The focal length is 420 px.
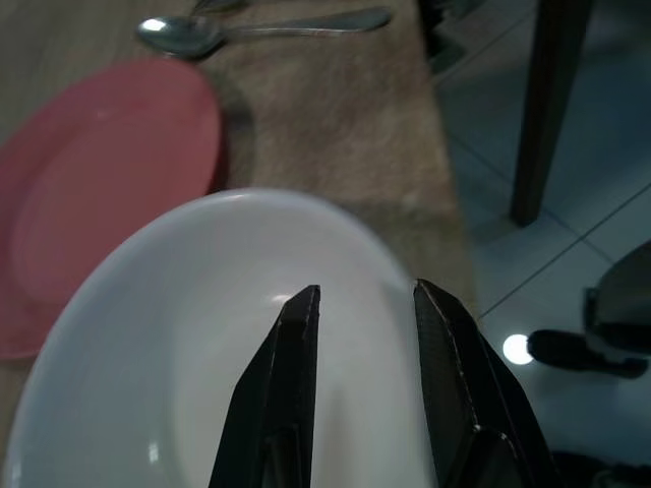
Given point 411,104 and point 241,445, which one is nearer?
point 241,445

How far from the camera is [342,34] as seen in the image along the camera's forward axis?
25.4cm

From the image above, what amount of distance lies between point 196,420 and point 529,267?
0.789 meters

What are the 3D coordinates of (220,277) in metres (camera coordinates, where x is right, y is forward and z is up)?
(-0.048, 0.184, -0.016)

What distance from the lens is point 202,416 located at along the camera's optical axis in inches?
6.67

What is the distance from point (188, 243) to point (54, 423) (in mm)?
82

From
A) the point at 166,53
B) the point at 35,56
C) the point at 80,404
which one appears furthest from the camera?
the point at 35,56

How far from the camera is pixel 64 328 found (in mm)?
165

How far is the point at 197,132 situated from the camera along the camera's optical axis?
241 mm

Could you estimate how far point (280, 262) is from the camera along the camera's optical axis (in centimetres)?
17.6

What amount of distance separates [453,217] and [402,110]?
68 millimetres

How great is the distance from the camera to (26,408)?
0.492ft

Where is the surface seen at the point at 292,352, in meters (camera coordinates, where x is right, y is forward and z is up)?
(-0.007, 0.080, -0.021)

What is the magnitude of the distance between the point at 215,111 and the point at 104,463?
179 millimetres

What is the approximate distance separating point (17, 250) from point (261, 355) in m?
0.264

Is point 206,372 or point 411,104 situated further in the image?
point 411,104

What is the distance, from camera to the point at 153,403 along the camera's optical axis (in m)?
0.172

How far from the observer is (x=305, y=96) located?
242 millimetres

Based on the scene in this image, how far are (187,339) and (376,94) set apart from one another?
0.155 metres

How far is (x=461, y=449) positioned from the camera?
0.224ft

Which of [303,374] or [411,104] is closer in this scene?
[303,374]

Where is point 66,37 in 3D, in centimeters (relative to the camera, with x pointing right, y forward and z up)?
(-25.1, 39.8, 19.4)

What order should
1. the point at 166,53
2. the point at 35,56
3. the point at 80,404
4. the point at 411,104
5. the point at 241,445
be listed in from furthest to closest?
the point at 35,56 > the point at 166,53 > the point at 411,104 > the point at 80,404 > the point at 241,445
